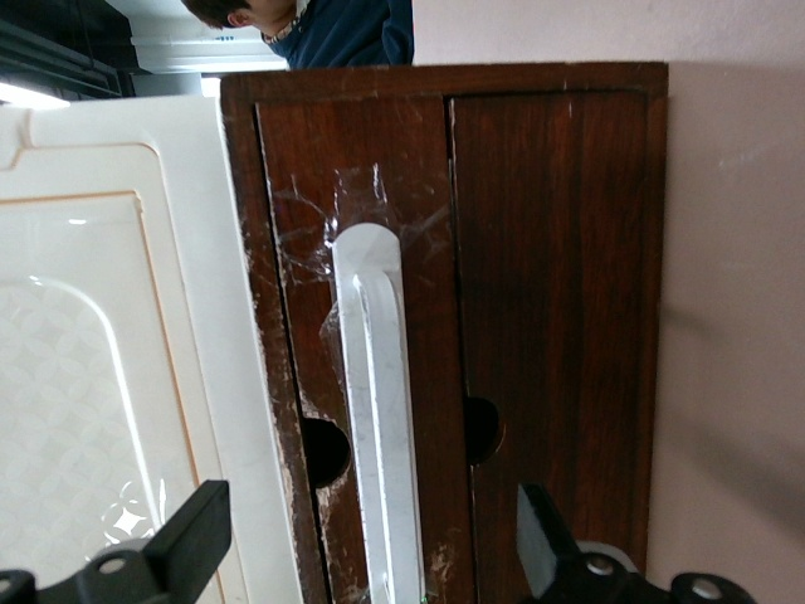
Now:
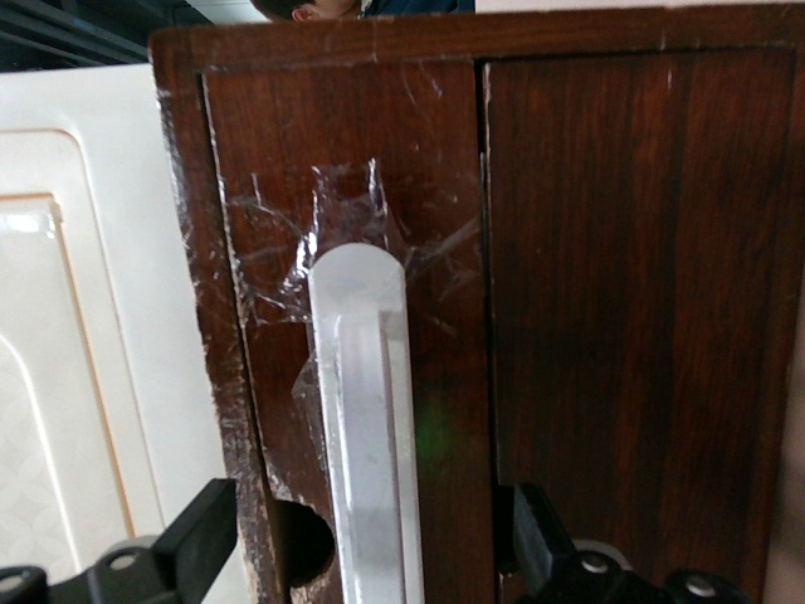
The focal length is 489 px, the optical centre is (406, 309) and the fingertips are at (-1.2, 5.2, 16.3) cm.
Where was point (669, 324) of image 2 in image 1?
[579, 275]
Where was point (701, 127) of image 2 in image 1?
[592, 142]
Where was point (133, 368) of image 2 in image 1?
[196, 323]
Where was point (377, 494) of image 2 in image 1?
[392, 405]
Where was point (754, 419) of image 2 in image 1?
[638, 342]
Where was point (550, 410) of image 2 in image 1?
[501, 340]
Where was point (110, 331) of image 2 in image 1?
[177, 296]
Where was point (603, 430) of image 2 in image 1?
[538, 353]
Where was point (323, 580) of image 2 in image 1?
[342, 479]
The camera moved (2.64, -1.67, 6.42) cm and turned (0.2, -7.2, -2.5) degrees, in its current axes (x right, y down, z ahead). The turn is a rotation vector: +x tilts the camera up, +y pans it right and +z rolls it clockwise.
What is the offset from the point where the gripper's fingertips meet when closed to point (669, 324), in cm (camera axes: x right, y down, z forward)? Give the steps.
In image 1: (579, 275)
Lens distortion: small
Corrected for the turn = (579, 275) rotated by (-0.2, 7.2, 2.5) degrees = (653, 284)
Disparity in y = 284 - 324 = -40 px
Pixels from centre = 284 - 309 = -25 px
Depth = (focal length * move down - pixels from centre * move ahead) / disparity = (489 * (-1.67) - (-25) * 6.42) / (-40) = (-816.63 - (-160.5)) / (-40) = -656.13 / (-40) = 16.4 cm
Right of the camera = (x - centre x) * depth / focal length = (669 - 406) * 16.4 / 489 = 8.8 cm
Down from the camera = (y - centre y) * depth / focal length = (324 - 309) * 16.4 / 489 = 0.5 cm
Offset = (right, down, depth) - fingertips = (8.8, 0.5, 16.4) - (-1.2, 5.2, 16.3) = (10.0, -4.7, 0.1) cm
Between the fingers? no
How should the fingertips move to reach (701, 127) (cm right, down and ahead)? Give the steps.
In image 1: (592, 142)
Lens distortion: small
Corrected for the turn = (592, 142) rotated by (-0.2, 7.2, 2.5) degrees = (674, 144)
Disparity in x = 674 - 701 = -27 px
Pixels from centre = 674 - 406 = 268 px
Depth = (focal length * move right - pixels from centre * move ahead) / disparity = (489 * 2.64 - 268 * 6.42) / (-27) = (1290.96 - 1720.56) / (-27) = -429.6 / (-27) = 15.9 cm
Right of the camera = (x - centre x) * depth / focal length = (701 - 406) * 15.9 / 489 = 9.6 cm
Down from the camera = (y - centre y) * depth / focal length = (127 - 309) * 15.9 / 489 = -5.9 cm
Offset = (right, down, depth) - fingertips = (9.6, -5.9, 15.9) - (-1.2, 5.2, 16.3) = (10.8, -11.1, -0.4) cm
Between the fingers? no
